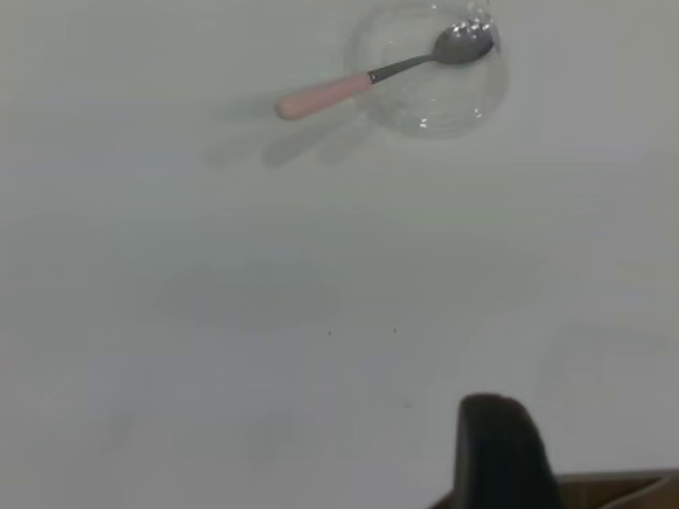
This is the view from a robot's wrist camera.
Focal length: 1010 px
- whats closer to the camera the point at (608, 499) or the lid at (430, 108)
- The lid at (430, 108) is the nearer one.
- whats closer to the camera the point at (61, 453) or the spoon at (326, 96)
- The point at (61, 453) is the nearer one.
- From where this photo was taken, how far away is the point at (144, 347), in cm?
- Approximately 47.6 centimetres.
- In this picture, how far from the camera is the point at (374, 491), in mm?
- Looks like 458 millimetres.
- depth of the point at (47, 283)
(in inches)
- About 19.1 inches from the camera.
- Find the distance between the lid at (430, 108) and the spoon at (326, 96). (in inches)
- ~2.3 inches
